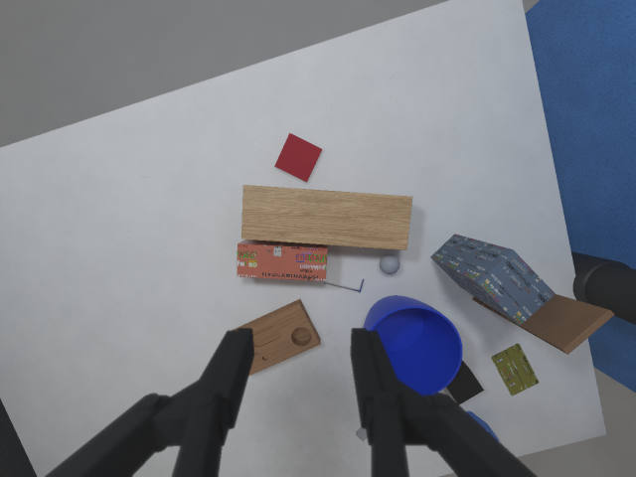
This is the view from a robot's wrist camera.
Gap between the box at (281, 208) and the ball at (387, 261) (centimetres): 1.6 cm
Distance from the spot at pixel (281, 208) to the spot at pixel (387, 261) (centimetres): 18.8 cm
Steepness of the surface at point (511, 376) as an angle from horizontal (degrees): 0 degrees
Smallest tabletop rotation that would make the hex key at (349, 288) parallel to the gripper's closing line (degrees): 14 degrees
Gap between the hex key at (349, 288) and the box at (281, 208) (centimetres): 6.4 cm
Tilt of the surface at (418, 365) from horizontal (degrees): 78 degrees
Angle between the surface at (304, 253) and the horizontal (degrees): 0 degrees
